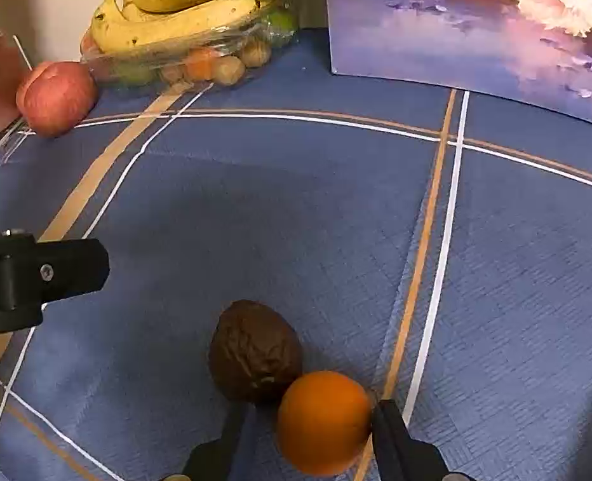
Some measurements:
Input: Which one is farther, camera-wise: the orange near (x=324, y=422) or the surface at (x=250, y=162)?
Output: The surface at (x=250, y=162).
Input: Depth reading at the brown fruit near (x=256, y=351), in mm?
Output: Approximately 130 mm.
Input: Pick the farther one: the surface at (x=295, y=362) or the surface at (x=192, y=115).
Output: The surface at (x=192, y=115).
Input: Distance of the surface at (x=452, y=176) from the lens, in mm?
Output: Approximately 193 mm.
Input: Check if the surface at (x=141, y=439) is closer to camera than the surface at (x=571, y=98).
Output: Yes.
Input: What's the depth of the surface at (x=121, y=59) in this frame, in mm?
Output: Approximately 290 mm.
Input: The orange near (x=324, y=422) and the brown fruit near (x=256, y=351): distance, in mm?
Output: Approximately 36 mm.
